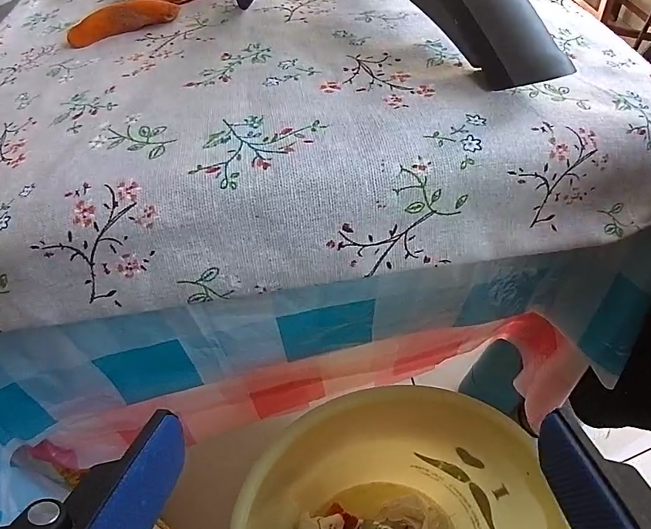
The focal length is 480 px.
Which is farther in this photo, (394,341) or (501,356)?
(501,356)

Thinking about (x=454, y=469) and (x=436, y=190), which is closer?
(x=436, y=190)

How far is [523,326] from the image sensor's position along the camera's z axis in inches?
14.87

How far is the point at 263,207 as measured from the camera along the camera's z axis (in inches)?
7.01

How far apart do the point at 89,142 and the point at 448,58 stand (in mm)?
182

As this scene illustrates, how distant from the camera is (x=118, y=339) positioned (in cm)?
23.4

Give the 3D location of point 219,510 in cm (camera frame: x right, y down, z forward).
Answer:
(-12.5, 27.7, 48.2)

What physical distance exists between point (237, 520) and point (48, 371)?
0.142 meters

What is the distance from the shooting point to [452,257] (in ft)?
0.672

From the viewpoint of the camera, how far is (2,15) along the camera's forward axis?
45.37 inches

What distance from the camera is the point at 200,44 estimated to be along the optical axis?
0.835 ft

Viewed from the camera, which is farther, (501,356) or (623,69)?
(501,356)

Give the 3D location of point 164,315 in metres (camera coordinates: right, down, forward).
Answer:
(-0.080, 0.024, 0.227)

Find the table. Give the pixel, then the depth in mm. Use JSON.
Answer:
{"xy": [310, 61], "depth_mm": 231}

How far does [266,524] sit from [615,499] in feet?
0.955

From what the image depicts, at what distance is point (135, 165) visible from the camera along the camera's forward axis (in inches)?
7.21

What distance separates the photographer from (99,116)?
8.34 inches

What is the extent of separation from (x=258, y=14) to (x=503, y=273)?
22.3 cm
